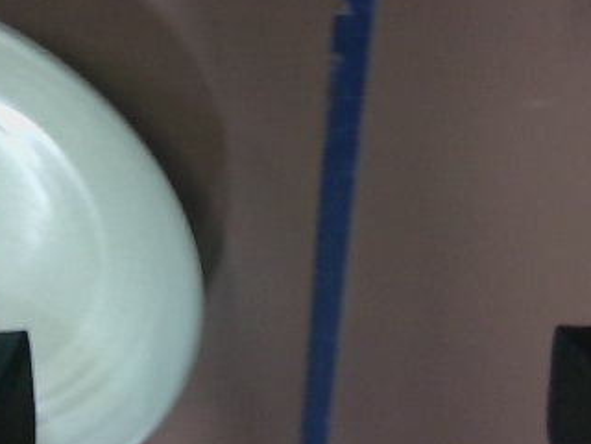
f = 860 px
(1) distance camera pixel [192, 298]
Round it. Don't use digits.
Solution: twenty-four centimetres
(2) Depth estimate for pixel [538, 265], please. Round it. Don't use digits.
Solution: twenty-seven centimetres
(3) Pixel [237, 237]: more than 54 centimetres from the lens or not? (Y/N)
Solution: N
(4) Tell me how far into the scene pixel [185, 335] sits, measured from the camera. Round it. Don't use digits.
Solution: twenty-five centimetres
